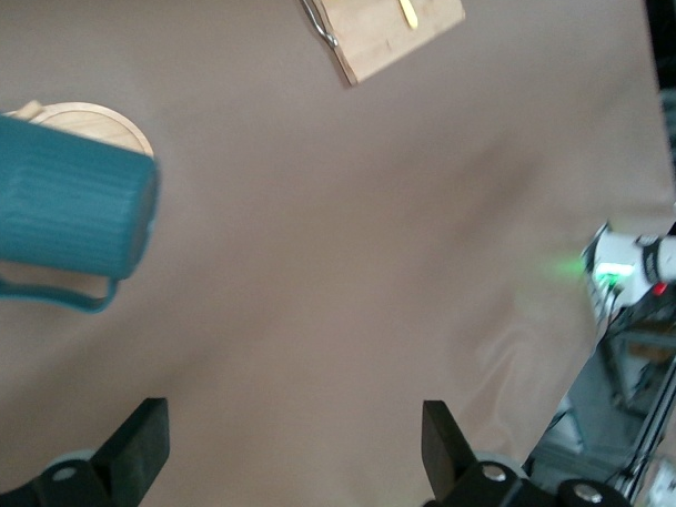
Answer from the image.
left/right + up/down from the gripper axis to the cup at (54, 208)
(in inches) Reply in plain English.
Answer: For the TCP to aim directly at the cup at (54, 208), the required in-plane correction is 5.0 inches to the left and 3.0 inches up.
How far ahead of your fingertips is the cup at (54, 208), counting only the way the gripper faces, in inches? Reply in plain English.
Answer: Moving straight along its axis, the tool tip reaches the level of the cup at (54, 208) after 2.3 inches.
